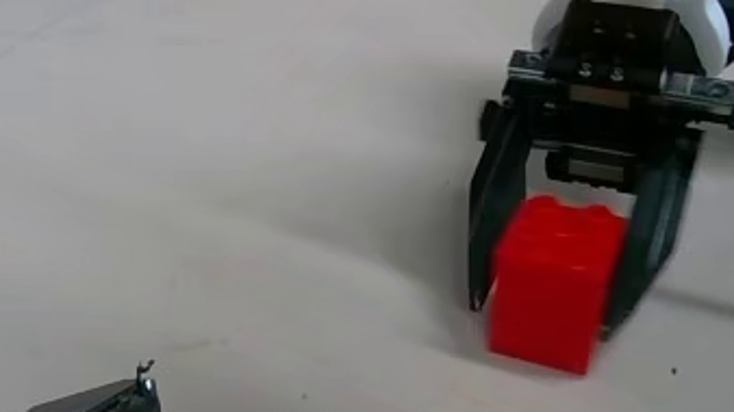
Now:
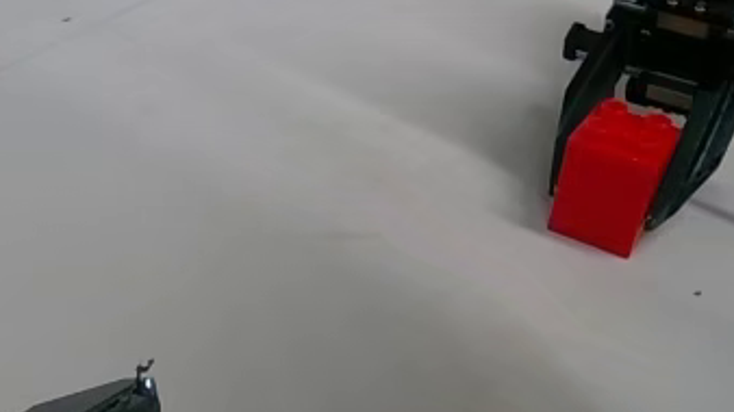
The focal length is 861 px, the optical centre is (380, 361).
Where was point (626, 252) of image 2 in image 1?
[582, 370]
